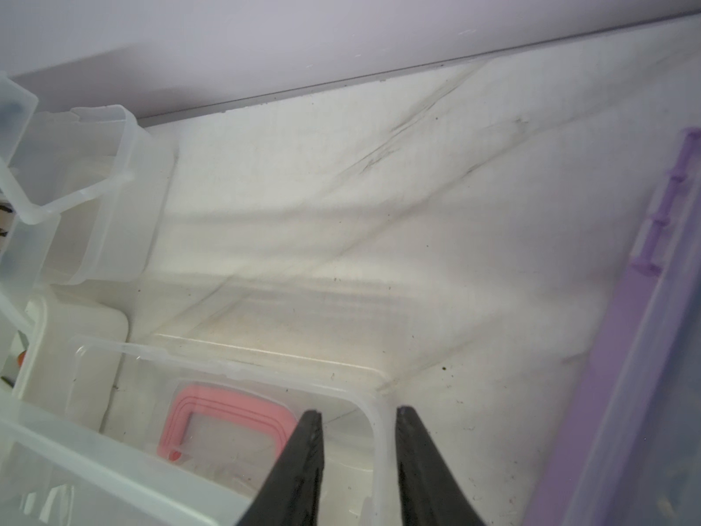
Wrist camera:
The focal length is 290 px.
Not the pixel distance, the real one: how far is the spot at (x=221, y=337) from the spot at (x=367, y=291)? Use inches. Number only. 5.3
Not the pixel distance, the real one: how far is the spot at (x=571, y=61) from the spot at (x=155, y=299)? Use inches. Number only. 14.9
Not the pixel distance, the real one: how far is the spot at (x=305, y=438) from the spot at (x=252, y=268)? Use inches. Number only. 7.4
